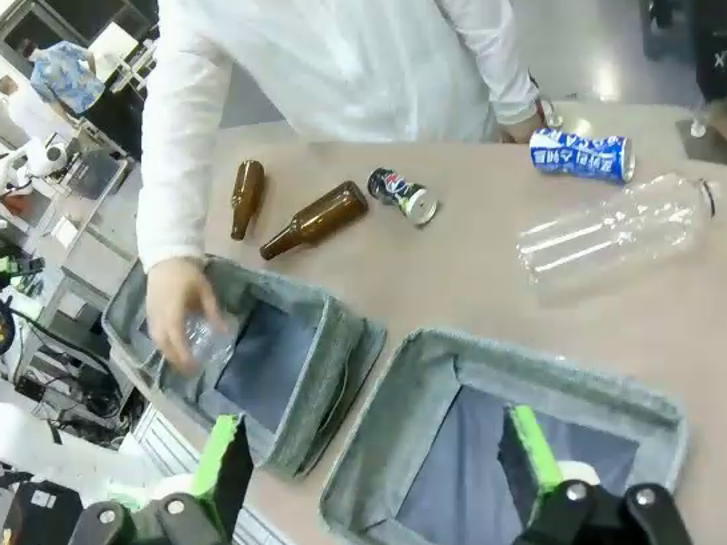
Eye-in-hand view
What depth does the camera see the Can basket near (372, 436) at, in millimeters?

That's 462 mm.

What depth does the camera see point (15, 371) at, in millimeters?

That's 1845 mm.

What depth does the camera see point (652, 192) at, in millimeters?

That's 485 mm.

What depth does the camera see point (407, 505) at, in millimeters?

That's 456 mm.

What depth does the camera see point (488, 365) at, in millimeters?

That's 479 mm.

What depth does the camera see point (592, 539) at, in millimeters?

That's 91 mm.

